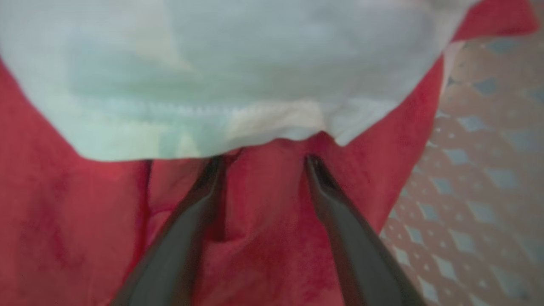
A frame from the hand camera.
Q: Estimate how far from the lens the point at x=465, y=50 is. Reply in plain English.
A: Somewhere near 66 mm.
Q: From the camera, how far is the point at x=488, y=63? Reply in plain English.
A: About 60 mm from the camera.
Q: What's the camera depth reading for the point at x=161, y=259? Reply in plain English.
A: Depth: 58 mm.
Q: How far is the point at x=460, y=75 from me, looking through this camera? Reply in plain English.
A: The depth is 68 mm.
